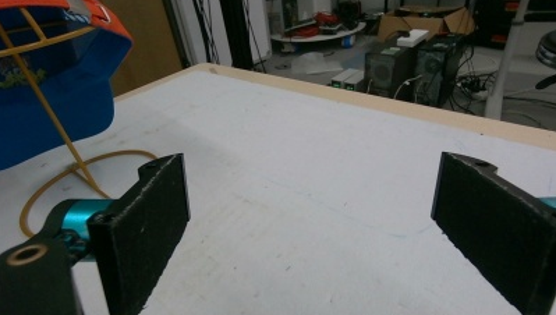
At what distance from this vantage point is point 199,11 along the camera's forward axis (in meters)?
1.312

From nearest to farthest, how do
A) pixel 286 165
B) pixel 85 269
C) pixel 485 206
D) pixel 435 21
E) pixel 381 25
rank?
1. pixel 485 206
2. pixel 85 269
3. pixel 286 165
4. pixel 435 21
5. pixel 381 25

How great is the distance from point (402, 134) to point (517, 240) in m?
0.310

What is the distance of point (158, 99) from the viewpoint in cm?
58.8

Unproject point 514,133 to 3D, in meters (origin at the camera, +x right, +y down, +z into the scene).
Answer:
(0.295, -0.030, 0.374)

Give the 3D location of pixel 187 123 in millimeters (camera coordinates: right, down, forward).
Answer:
(-143, -54, 479)

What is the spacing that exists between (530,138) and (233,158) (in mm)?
360

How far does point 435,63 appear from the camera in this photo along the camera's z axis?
151.6cm

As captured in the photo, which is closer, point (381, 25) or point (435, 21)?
point (435, 21)

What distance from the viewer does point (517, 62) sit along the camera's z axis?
75.38 inches

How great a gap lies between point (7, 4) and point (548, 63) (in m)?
1.026

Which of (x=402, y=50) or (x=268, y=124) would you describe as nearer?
(x=268, y=124)

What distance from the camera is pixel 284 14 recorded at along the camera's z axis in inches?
117.22

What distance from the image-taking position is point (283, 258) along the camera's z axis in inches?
9.57

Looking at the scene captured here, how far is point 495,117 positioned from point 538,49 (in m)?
0.743

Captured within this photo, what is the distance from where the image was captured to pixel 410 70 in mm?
1592

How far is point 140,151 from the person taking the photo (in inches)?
16.61

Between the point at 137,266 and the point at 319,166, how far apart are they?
278mm

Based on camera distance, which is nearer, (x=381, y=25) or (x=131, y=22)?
(x=131, y=22)

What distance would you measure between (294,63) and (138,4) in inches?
51.83

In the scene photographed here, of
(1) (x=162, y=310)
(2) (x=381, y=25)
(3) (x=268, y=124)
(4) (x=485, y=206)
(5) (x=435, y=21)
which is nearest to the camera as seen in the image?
(4) (x=485, y=206)

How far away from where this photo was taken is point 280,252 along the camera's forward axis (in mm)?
248

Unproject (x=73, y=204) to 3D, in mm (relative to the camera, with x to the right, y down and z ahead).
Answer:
(-51, 12, 75)
